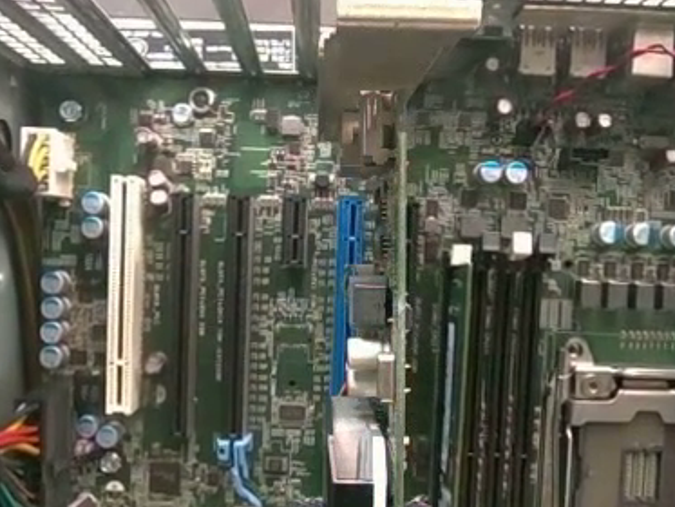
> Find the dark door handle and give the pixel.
Dark door handle not found.
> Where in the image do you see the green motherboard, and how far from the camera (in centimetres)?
<294, 348>, 27 cm
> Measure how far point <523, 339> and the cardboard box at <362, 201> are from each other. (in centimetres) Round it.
Cardboard box not found.
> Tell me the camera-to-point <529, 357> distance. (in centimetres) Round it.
27 cm.
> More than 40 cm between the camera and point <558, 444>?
No.
